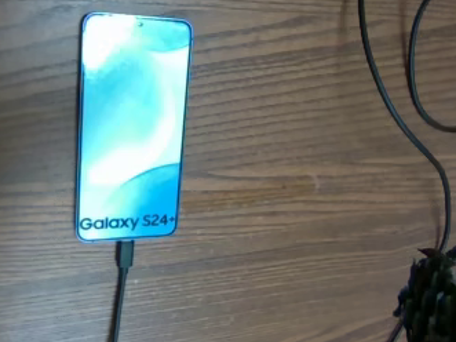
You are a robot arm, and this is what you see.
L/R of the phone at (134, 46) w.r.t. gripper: left
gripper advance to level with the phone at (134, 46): 222 millimetres
